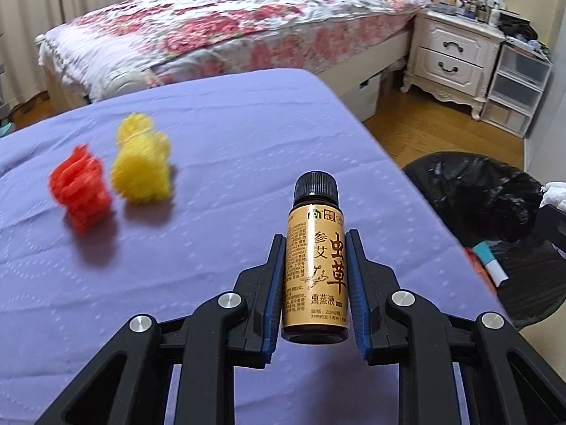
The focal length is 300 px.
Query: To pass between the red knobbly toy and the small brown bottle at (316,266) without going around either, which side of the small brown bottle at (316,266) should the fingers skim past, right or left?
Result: left
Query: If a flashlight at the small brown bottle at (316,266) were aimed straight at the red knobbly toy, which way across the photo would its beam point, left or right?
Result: left
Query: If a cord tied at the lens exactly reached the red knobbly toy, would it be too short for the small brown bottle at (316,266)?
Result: no
